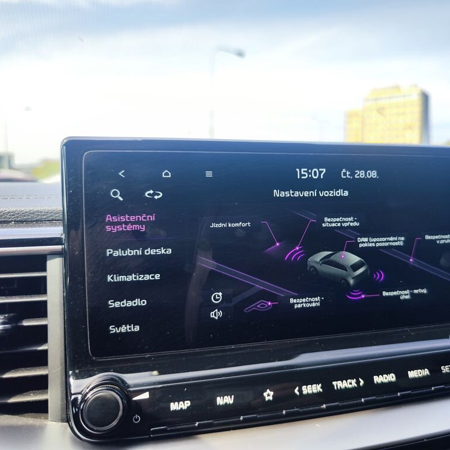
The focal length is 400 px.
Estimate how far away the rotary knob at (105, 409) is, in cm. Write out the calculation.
Edges: (103, 384), (103, 433)
Physical size ≈ 2.3 cm
Size in pixels = 433 - 384 = 49 px
Depth = focal length × physical size / size in pixels = 400 × 2.3 / 49 = 18.8 cm
